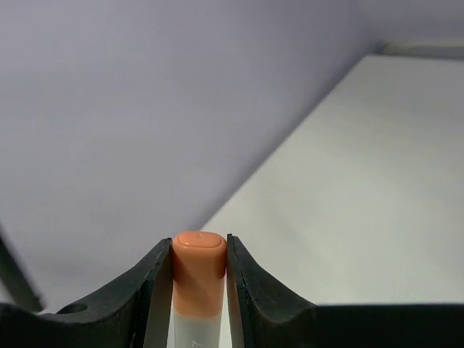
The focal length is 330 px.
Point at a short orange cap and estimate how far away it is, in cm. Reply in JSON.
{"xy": [199, 251], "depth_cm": 13.3}
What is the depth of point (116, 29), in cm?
53.2
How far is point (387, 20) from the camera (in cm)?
56.0
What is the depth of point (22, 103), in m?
0.546
